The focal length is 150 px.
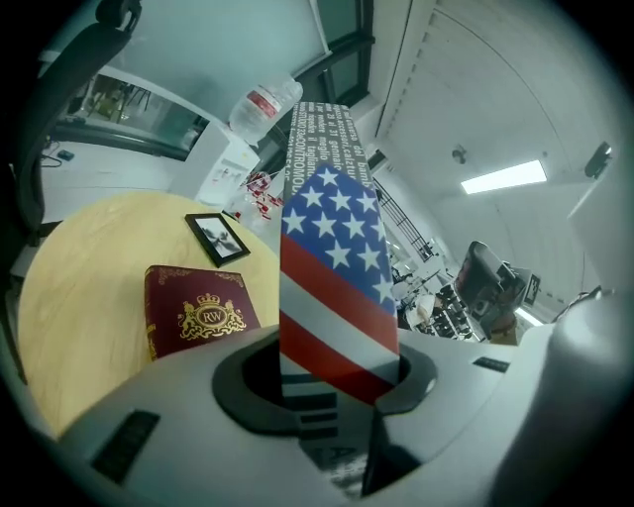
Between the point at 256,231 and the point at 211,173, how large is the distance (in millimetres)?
681

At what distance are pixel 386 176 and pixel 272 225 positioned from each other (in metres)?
6.76

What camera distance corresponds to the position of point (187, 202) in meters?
0.30

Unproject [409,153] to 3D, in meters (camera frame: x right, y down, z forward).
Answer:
(1.808, -1.919, 2.420)

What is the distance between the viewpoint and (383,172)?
6480 mm

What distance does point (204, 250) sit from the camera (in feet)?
0.92

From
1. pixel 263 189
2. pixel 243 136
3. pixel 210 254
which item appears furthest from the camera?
pixel 263 189

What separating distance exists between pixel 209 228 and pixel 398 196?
805.1cm

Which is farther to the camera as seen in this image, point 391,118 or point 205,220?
point 391,118

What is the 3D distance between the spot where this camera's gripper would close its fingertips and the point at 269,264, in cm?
36.6

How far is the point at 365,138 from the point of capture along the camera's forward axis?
2.31 metres

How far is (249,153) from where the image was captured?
773mm

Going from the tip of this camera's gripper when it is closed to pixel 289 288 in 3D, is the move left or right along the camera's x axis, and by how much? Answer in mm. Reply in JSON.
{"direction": "left", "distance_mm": 21}

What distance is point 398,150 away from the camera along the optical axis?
263.0 centimetres

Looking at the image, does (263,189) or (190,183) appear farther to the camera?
(263,189)

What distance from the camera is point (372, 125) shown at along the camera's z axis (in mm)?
2031

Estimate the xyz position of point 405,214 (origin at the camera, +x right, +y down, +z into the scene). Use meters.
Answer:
(4.520, -1.864, 7.078)

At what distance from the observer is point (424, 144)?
1880 mm

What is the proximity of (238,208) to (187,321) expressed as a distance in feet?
4.76

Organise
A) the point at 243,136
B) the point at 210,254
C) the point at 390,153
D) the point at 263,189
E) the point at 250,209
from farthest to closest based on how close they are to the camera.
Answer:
the point at 390,153 → the point at 263,189 → the point at 250,209 → the point at 243,136 → the point at 210,254

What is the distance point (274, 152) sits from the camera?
6.231 feet

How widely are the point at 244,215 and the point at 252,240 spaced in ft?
3.29

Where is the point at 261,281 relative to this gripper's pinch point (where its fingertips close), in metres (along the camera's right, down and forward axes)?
(-0.155, 0.027, 0.254)

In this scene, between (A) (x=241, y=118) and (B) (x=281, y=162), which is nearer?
(A) (x=241, y=118)

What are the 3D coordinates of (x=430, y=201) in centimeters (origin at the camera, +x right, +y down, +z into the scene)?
(266.2, -116.2, 301.0)

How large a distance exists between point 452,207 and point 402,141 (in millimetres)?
1654
